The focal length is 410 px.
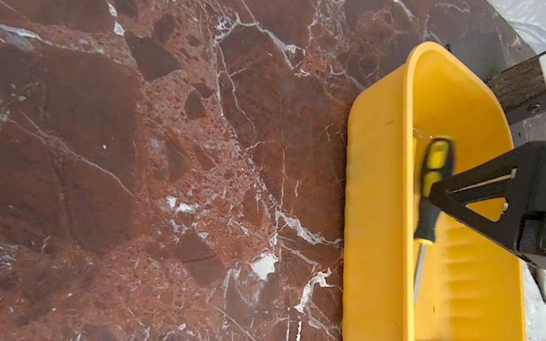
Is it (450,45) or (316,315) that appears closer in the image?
(316,315)

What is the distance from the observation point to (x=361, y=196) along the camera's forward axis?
0.29 meters

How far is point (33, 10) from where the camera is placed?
0.663ft

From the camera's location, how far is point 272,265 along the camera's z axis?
256mm

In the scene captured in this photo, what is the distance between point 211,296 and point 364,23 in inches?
10.66

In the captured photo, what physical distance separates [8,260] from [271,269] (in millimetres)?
144

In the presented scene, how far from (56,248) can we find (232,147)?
11.6 cm

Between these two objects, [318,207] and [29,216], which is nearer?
[29,216]

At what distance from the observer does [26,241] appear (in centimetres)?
17.3

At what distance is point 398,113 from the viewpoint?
28.2 cm

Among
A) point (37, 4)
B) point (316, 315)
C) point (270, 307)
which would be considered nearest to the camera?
point (37, 4)

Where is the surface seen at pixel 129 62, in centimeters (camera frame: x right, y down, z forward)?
(-7.7, -5.2, 22.7)

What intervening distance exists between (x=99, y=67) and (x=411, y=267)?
0.20 metres

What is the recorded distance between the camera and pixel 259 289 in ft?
0.80

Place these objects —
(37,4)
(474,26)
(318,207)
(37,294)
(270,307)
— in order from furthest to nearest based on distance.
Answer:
(474,26) > (318,207) > (270,307) > (37,4) > (37,294)

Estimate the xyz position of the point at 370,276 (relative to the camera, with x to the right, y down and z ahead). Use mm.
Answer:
(64, 67, 263)

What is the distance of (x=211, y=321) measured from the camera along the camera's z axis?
21.9 centimetres

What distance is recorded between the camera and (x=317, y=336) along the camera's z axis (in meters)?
0.27

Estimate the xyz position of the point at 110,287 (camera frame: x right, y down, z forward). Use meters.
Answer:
(-0.079, 0.054, 0.190)

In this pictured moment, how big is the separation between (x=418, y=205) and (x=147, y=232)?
218 mm

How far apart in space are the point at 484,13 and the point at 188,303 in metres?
0.54

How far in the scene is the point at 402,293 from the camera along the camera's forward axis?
0.24 m
